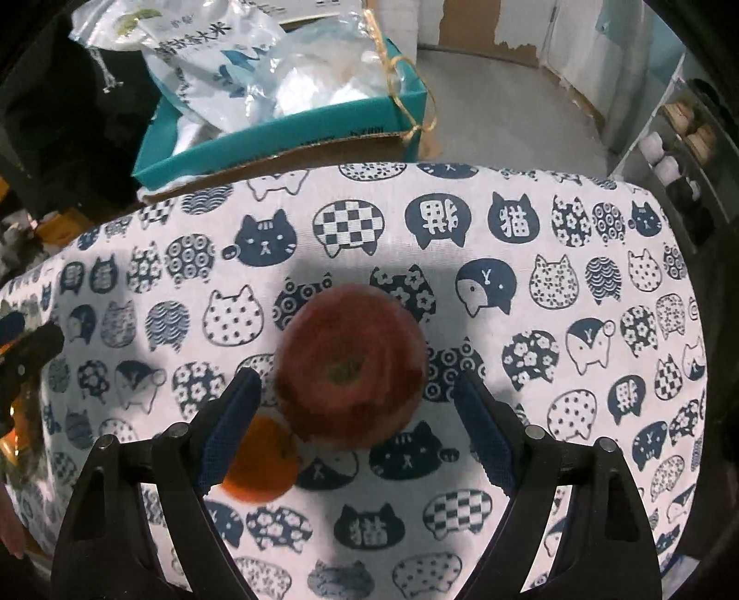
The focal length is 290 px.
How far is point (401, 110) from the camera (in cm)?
24.5
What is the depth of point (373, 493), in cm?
12.9
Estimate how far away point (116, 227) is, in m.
0.168
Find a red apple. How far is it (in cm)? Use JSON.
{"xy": [351, 369], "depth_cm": 9.6}
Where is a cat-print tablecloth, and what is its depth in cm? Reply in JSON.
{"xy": [578, 240], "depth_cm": 15.2}
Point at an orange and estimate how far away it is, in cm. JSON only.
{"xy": [259, 462], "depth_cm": 10.5}
